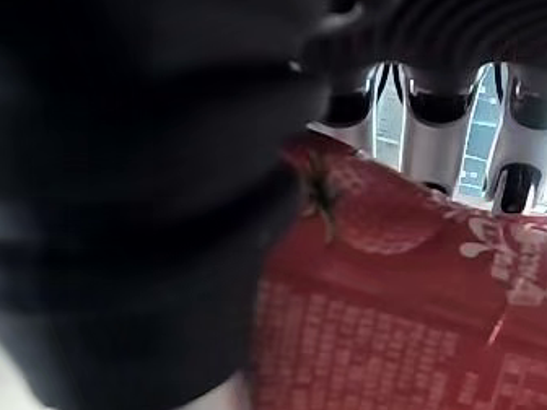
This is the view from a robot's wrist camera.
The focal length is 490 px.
How far do you reckon point (435, 313) is from point (319, 270) in meters?
=> 0.021 m
How far from the camera would you say point (313, 158) is?
[A] 0.092 m
[B] 0.137 m
[C] 0.041 m
[D] 0.061 m
=> [A]
I need to know which of point (354, 54) and point (54, 235) is farther from the camera.
[A] point (354, 54)
[B] point (54, 235)
=> [A]
